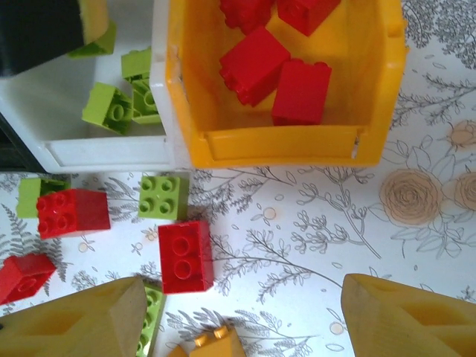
Prompt: What's the range from the camera to the orange container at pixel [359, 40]?
A: 3.8 in
B: 7.2 in
Response: B

Prompt: What forward advance puts the fingertips level with the green lego at pixel [164, 195]?
A: 4.7 in
B: 10.1 in
Response: A

Prompt: Would you need to slide right to line up with the green lego at pixel [164, 195]?
A: No
B: Yes
Response: A

Prompt: In the image from the wrist camera, what shift lines the gripper up on the orange container?
A: 3.0 in to the right, then 2.9 in down
B: 3.0 in to the left, then 2.9 in up
C: 3.0 in to the right, then 2.9 in up
D: 3.0 in to the left, then 2.9 in down
Response: C

